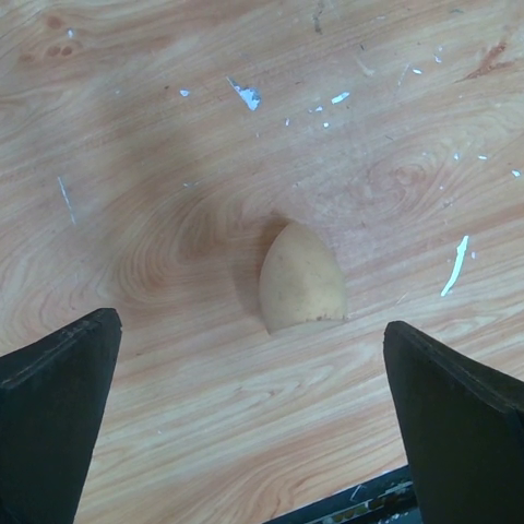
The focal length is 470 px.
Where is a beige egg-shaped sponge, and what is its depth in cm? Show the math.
Location: (302, 278)
Endpoints: (257, 280), (342, 274)
Size in pixels = sqrt((342 - 257)**2 + (280 - 274)**2) = 85 px
True size ~ 3.8 cm
Distance from the camera = focal length * true size / size in pixels = 470 * 3.8 / 85 = 21.0 cm
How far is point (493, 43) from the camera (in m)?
0.217
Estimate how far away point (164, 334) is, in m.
0.235
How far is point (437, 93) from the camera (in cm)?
22.0
